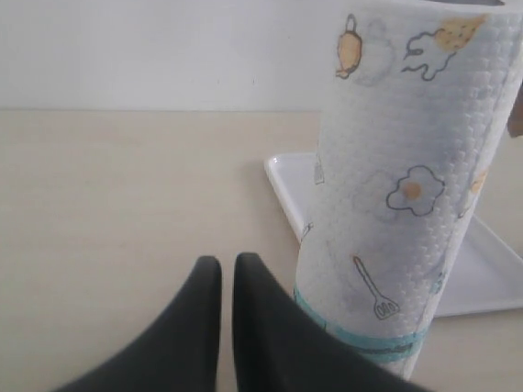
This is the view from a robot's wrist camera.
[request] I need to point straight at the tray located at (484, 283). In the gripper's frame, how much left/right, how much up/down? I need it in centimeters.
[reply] right 21.5 cm / down 13.9 cm
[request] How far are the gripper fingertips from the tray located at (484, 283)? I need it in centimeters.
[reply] about 34.5 cm
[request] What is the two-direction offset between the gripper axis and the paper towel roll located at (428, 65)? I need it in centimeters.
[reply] right 7.2 cm / up 5.5 cm
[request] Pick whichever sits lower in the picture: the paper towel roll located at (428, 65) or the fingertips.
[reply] the fingertips
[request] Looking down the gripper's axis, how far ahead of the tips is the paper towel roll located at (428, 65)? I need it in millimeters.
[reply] about 72 mm
